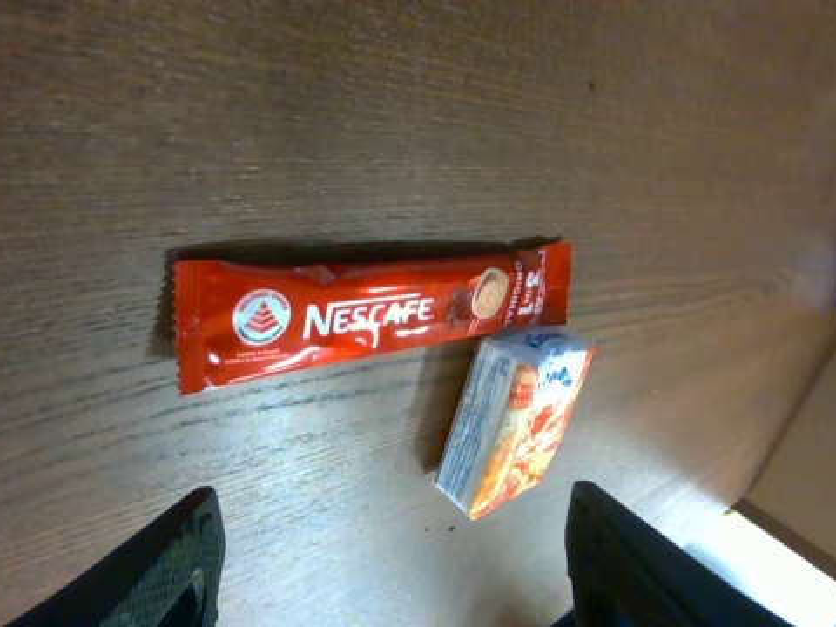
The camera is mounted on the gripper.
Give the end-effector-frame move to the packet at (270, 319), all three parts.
Left: 0.03 m, up: 0.01 m, forward: 0.06 m
